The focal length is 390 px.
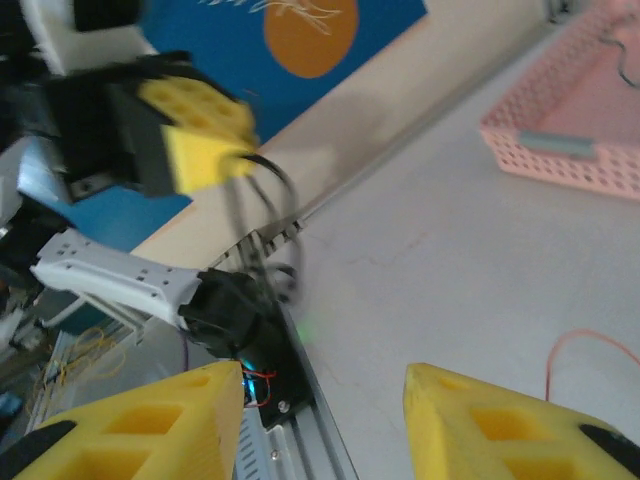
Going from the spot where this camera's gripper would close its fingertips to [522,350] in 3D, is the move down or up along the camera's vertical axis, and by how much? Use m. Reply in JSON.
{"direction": "down", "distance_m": 0.069}

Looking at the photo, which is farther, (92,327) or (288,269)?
(92,327)

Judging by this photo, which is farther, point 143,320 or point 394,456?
point 143,320

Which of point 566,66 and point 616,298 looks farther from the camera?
point 566,66

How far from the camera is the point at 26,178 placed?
1.639 feet

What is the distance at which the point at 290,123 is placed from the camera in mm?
706

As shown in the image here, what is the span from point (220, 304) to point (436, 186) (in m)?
0.350

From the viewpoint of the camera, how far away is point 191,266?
2.569 ft

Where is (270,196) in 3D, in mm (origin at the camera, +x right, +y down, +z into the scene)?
(-92, -84, 763)

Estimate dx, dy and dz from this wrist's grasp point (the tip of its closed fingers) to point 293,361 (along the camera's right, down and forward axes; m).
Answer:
(-0.032, 0.120, 0.402)

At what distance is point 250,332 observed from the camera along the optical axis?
45.3 centimetres

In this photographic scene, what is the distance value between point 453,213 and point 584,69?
27.7 cm

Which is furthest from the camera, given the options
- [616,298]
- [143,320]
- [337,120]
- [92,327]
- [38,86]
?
[92,327]

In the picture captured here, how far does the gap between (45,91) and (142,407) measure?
16.7 centimetres

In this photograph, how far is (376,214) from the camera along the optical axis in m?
0.611

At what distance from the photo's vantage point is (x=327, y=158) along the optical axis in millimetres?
762

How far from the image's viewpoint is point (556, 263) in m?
0.398

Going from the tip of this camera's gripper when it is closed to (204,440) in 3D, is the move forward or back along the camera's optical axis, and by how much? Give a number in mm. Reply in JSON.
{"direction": "back", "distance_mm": 27}

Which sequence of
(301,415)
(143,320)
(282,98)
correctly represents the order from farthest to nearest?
1. (143,320)
2. (282,98)
3. (301,415)

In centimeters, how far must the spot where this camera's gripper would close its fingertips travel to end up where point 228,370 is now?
2.3

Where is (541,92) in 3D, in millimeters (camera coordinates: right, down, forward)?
(295, -195, 515)

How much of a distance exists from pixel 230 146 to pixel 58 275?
38.2 centimetres

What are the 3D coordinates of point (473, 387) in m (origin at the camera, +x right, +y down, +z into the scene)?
(0.031, 0.029, 0.077)

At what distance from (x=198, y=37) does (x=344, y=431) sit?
580mm

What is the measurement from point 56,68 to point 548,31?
814 millimetres

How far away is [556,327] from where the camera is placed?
1.174 ft

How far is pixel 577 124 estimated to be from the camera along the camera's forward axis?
49.9 cm
